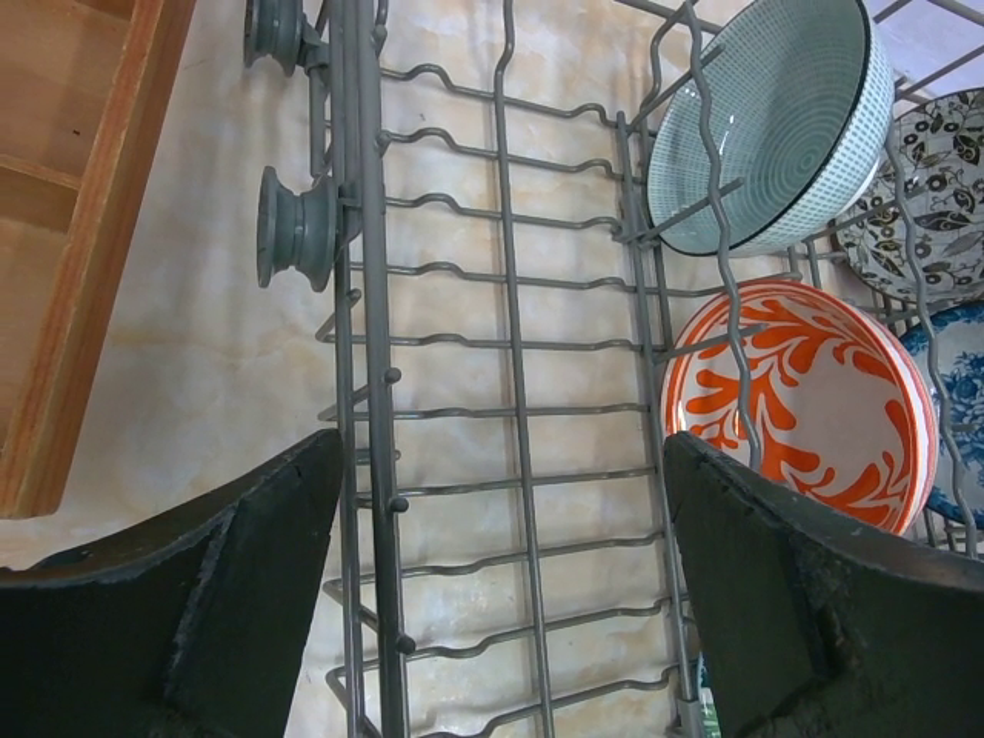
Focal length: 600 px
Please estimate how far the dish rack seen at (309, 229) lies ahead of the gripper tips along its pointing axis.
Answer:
About 39 mm, forward only.
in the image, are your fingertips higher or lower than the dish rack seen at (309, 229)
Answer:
In the image, the fingertips appear lower than the dish rack seen at (309, 229).
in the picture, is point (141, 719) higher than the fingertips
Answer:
No.
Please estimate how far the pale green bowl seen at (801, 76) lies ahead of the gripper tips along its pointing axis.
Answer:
About 176 mm, forward only.
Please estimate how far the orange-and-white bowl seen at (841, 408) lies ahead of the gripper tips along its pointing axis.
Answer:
About 64 mm, forward only.
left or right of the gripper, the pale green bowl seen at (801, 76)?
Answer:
My answer: right.
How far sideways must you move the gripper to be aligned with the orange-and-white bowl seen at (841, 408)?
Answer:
137 mm right or so.
